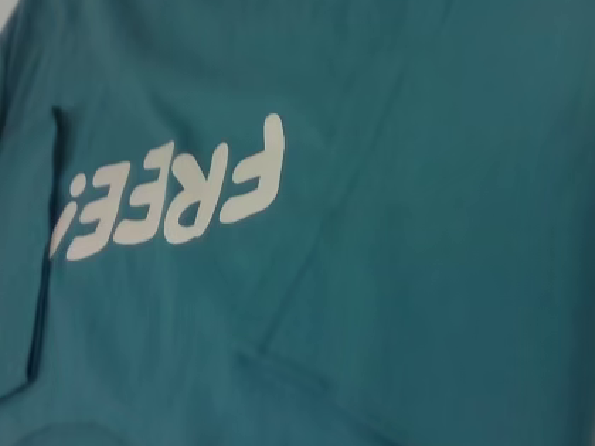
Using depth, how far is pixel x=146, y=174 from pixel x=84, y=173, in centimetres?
Around 6.4 cm

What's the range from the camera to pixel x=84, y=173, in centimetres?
Around 48.4 cm

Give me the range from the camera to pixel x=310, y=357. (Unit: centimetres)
Around 29.9 cm

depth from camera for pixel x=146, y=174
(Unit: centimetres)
Around 43.6 cm

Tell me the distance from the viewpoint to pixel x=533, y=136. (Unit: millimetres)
Around 276 mm

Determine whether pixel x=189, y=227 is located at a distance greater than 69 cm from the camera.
No

